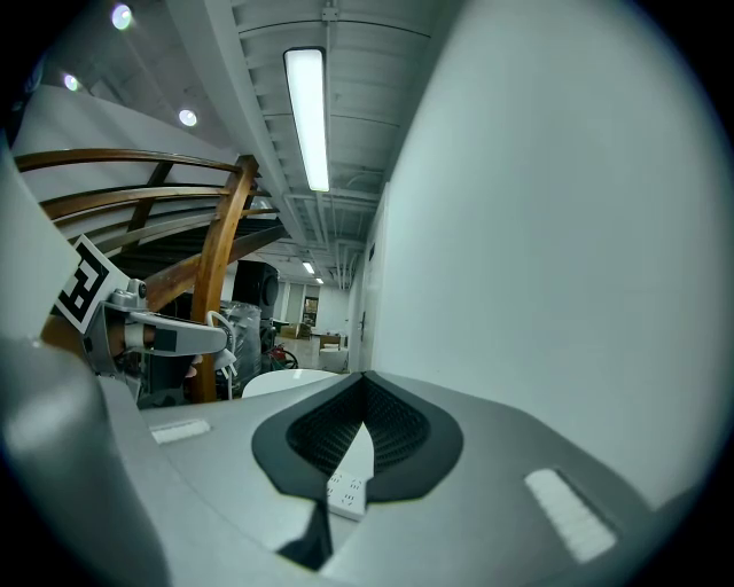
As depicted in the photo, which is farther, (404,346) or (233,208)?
(233,208)

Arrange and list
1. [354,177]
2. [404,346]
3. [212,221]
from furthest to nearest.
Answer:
[354,177]
[212,221]
[404,346]

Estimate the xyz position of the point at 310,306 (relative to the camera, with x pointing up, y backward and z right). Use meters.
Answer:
(-0.448, -4.259, -1.365)

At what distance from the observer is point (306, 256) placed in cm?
345.1

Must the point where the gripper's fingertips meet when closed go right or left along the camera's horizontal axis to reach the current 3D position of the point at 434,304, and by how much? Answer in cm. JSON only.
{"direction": "right", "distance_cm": 19.3}

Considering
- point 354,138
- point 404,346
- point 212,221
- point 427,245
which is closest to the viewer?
point 427,245

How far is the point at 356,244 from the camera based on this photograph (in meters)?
2.69

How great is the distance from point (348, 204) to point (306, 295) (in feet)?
9.74

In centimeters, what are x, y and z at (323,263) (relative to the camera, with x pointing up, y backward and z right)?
(54.9, -360.0, -85.4)

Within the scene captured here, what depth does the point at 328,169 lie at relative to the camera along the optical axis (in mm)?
1218

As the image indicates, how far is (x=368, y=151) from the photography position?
133.9cm

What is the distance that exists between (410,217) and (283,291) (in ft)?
13.81

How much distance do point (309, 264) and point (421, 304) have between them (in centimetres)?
335.0

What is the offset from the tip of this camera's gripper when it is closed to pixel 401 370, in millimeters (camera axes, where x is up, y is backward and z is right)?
(-249, -490, 145)

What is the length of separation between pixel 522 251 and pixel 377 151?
1640 millimetres

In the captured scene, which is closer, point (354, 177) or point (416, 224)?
point (416, 224)

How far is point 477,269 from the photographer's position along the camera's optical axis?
0.29 metres

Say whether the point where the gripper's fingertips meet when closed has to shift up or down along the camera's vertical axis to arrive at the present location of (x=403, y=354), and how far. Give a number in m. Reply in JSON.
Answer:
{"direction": "down", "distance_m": 0.190}

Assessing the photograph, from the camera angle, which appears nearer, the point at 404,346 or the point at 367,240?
the point at 404,346

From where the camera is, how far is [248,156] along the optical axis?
43.12 inches

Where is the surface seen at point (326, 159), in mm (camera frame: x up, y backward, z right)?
(970, -1113, -285)

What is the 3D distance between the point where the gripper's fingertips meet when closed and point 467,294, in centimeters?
30.1

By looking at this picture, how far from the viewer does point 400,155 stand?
927mm

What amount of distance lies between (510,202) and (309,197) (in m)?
1.96

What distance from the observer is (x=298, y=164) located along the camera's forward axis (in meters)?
1.51

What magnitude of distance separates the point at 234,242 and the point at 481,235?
1.80 metres

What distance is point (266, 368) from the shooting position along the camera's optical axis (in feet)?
6.31
